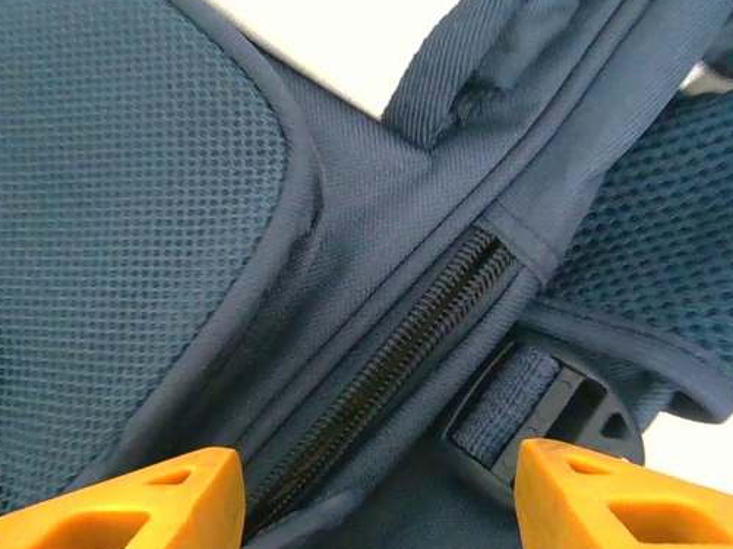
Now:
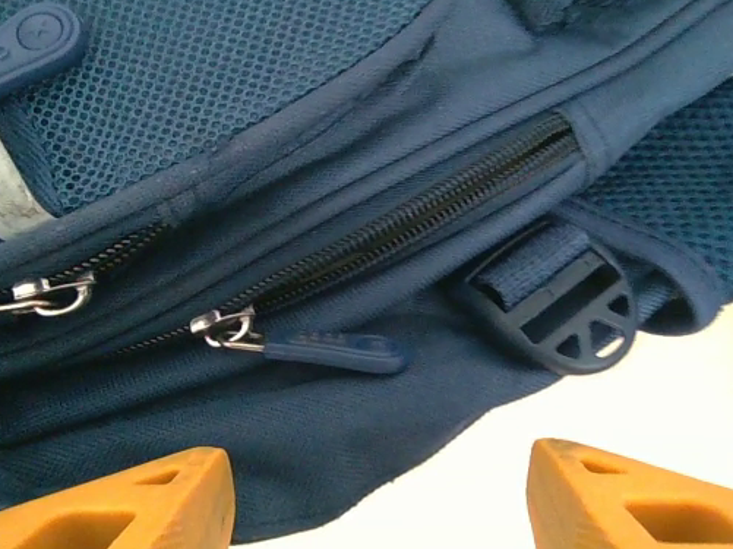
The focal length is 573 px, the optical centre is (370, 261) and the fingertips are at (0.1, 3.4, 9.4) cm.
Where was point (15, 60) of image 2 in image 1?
out of view
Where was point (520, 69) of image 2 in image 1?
[423, 196]
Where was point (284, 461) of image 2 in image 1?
out of view
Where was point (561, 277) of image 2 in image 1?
[540, 409]
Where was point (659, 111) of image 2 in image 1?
[590, 182]
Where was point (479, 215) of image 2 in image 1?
[431, 365]
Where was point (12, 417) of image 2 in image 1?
out of view
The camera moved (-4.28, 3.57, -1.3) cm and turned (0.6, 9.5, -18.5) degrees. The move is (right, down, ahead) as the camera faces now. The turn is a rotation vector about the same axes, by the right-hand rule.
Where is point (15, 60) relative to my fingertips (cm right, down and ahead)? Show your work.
Match in image 1: out of view, so can't triangulate
Depth by eye ≈ 10.8 cm
Right of the camera = (x - centre x) * depth / focal length = (15 - 370) * 10.8 / 573 = -6.7 cm
Down from the camera = (y - centre y) * depth / focal length = (60 - 261) * 10.8 / 573 = -3.8 cm
Offset = (right, down, depth) - fingertips = (-6.7, -3.8, 10.8) - (0.1, 3.4, 9.4) = (-6.8, -7.2, 1.4) cm
Is that point where the fingertips would close? no
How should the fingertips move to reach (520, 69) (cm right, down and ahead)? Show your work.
Match in image 1: (423, 196)
Lens distortion: small
With the camera's turn undone = (423, 196) rotated by (-0.6, -9.5, 18.5) degrees = (346, 207)
Shift in x = 346 - 520 = -174 px
Pixels from centre = 346 - 370 = -24 px
Depth = (focal length * move right - pixels from centre * move ahead) / shift = (573 * (-4.28) - (-24) * (-1.3)) / (-174) = (-2452.44 - 31.2) / (-174) = -2483.64 / (-174) = 14.3 cm
Right of the camera = (x - centre x) * depth / focal length = (520 - 370) * 14.3 / 573 = 3.7 cm
Down from the camera = (y - centre y) * depth / focal length = (69 - 261) * 14.3 / 573 = -4.8 cm
Offset = (right, down, depth) - fingertips = (3.7, -4.8, 14.3) - (0.1, 3.4, 9.4) = (3.6, -8.2, 4.9) cm
Is that point where the fingertips would close? no
